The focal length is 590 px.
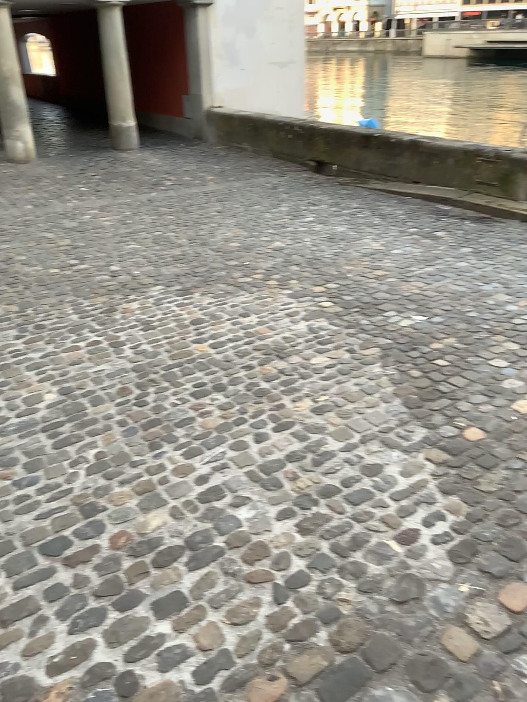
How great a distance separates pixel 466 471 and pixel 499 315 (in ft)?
5.70

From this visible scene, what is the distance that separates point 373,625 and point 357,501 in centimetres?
53

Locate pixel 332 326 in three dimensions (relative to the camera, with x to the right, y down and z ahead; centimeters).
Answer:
(41, -14, 359)

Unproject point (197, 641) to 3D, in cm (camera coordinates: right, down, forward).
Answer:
(-19, 82, 165)

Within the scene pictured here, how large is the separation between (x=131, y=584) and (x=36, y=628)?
291 millimetres

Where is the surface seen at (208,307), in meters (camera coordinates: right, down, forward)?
(-0.37, -0.28, 3.85)

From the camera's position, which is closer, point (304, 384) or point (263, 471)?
point (263, 471)

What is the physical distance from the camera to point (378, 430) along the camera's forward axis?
259 cm

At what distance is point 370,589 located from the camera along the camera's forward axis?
5.90 ft

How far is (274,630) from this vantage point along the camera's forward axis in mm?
1675

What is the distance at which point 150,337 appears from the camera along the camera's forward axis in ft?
11.3

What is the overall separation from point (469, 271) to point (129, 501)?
11.0 ft

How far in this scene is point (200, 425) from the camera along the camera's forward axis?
2621 millimetres

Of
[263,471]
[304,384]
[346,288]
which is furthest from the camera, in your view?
[346,288]

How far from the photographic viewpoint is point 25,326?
356 cm

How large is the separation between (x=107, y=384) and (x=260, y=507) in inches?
46.6

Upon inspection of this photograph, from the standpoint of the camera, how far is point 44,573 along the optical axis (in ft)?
6.14

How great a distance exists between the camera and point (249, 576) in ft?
6.08

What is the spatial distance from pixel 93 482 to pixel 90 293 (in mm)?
2085

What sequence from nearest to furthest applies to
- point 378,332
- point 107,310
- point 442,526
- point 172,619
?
point 172,619 < point 442,526 < point 378,332 < point 107,310

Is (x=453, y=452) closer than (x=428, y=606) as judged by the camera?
No

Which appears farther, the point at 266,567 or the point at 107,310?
the point at 107,310

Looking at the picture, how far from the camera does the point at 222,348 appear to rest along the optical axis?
3.32 m
